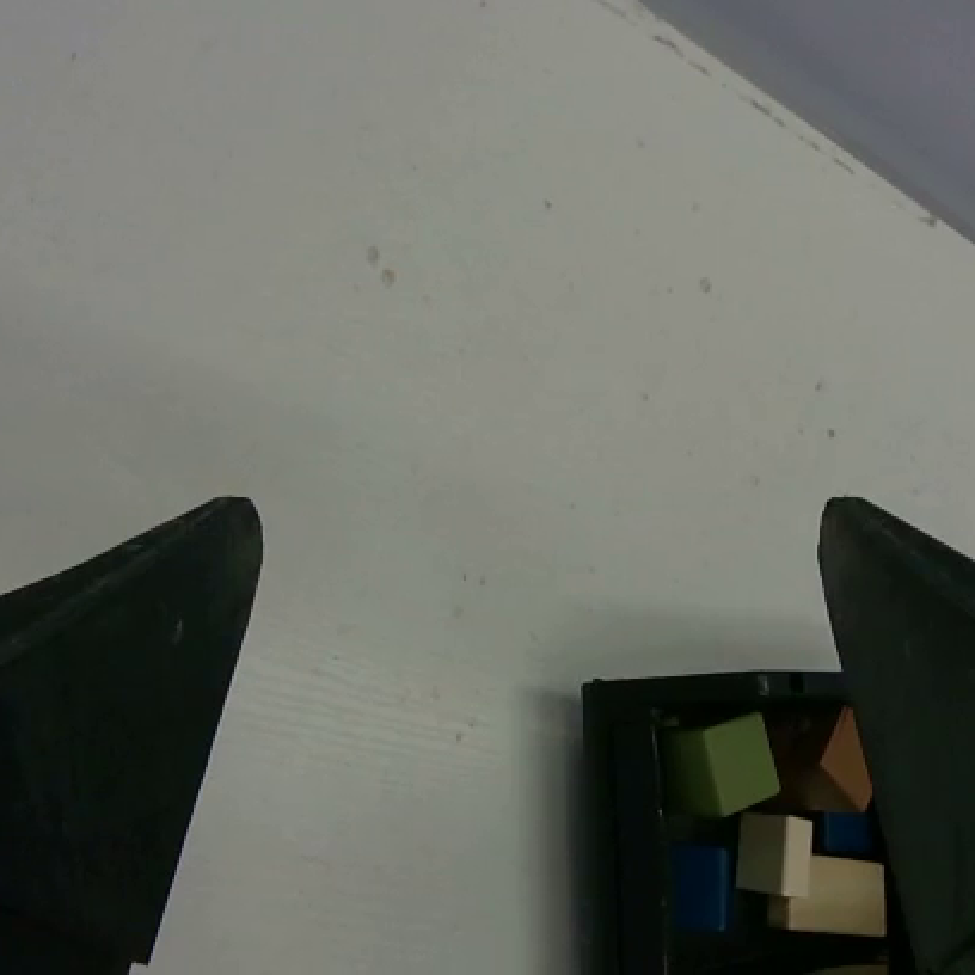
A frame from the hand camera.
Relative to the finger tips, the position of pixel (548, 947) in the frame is lower.
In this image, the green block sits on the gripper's right.
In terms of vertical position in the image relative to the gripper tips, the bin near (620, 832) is further down.
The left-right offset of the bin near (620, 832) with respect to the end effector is 2.2 cm right.
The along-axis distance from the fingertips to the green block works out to 4.6 cm.
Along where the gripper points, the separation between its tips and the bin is 2.7 cm.
